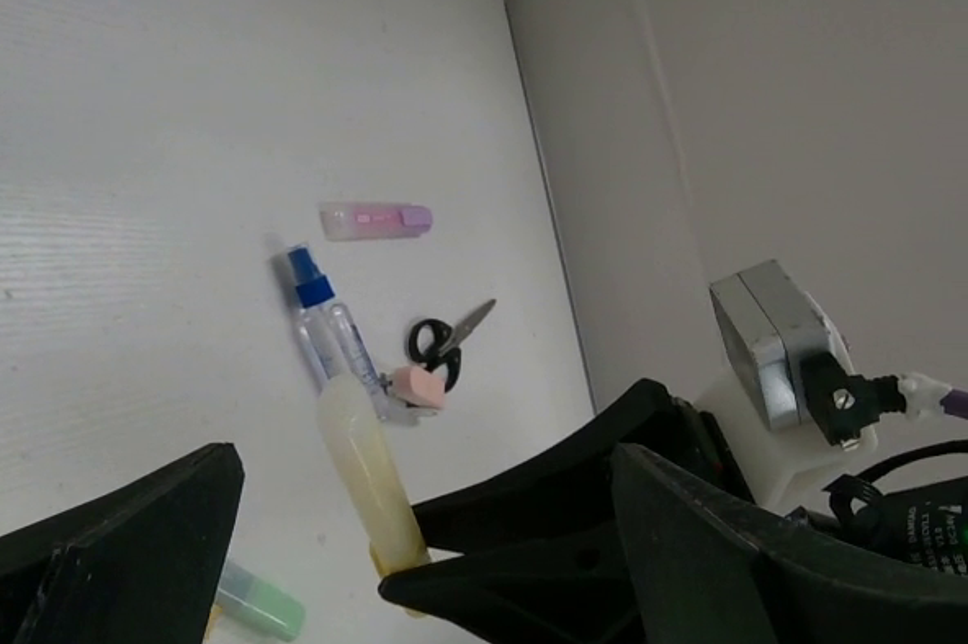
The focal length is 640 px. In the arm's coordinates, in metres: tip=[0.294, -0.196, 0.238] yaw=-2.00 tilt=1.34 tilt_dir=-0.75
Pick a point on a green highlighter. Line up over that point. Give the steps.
Green highlighter: pixel (246, 599)
Where the gripper would land: (27, 512)
Gap right in the image ≈ 0.115 m
Gap up in the image ≈ -0.040 m
Image right, in the arm's axes = (cos(yaw), sin(yaw)) = (cos(-2.00), sin(-2.00)) = (-0.416, -0.909)
Image up, in the arm's axes = (-sin(yaw), cos(yaw)) = (0.909, -0.416)
Move = gap right × image right + gap up × image up = 0.115 × (-0.416, -0.909) + (-0.040) × (0.909, -0.416) = (-0.084, -0.088) m
Target = tip + move = (0.294, -0.196) + (-0.084, -0.088) = (0.210, -0.284) m
Length of the move = √((-0.084)² + (-0.088)²) = 0.122 m
Lined up before the move (within 0.02 m)? 0.122 ≥ 0.02, so no
